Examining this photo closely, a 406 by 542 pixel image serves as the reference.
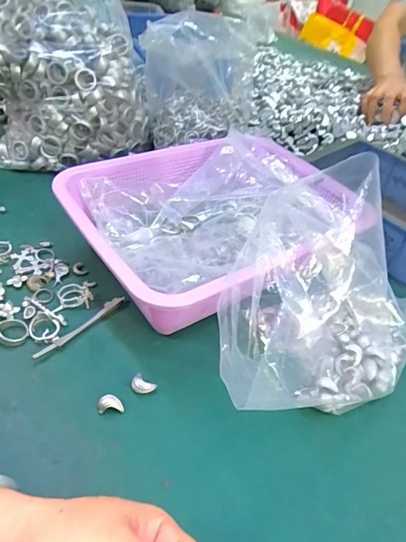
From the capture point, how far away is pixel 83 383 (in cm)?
34.3

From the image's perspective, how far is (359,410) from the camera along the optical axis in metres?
0.359

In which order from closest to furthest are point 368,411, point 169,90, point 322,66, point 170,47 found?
1. point 368,411
2. point 170,47
3. point 169,90
4. point 322,66

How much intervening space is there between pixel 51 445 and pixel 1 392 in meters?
0.062

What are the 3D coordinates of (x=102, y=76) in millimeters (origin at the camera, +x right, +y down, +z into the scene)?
(-123, -238, 505)

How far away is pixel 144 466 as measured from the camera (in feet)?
0.992

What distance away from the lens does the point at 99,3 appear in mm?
519

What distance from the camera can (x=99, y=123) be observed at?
0.522 meters

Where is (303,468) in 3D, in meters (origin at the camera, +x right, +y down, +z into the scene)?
(0.077, 0.151, 0.316)

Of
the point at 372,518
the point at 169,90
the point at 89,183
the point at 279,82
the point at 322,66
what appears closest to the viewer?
the point at 372,518

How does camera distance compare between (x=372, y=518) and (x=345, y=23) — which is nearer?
(x=372, y=518)

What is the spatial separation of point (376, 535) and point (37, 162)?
541mm

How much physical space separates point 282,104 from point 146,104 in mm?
342

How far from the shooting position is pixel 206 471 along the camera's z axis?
12.03 inches

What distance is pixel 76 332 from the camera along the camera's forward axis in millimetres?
377

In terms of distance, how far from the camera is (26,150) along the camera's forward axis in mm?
545

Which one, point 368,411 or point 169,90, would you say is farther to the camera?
point 169,90

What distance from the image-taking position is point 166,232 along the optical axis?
44.7 centimetres

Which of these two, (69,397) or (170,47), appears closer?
(69,397)

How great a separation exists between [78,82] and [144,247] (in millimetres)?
246

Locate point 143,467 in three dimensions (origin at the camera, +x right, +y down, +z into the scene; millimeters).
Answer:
(-43, 144, 301)

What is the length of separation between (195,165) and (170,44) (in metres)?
0.157

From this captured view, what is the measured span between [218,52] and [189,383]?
47.2 centimetres
